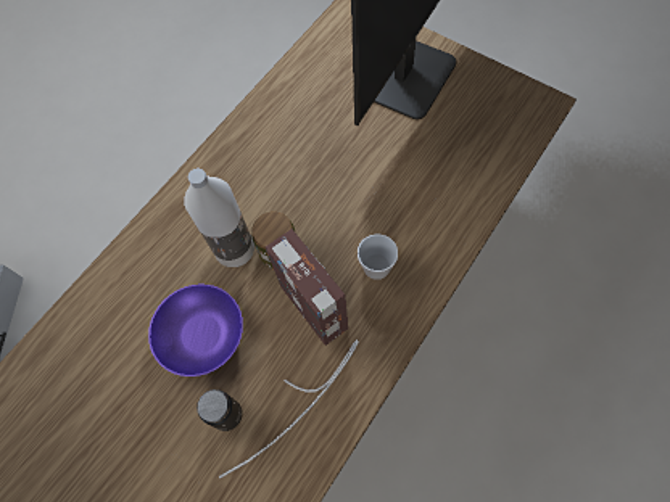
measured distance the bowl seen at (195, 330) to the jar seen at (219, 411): 228 millimeters
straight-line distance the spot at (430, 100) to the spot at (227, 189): 600 millimeters
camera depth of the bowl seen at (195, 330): 1185 millimeters
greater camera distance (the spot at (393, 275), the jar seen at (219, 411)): the spot at (393, 275)
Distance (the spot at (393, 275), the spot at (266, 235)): 283 millimeters
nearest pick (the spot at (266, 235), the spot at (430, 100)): the spot at (266, 235)
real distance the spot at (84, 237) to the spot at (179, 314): 995 millimeters
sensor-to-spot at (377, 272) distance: 1148 millimeters
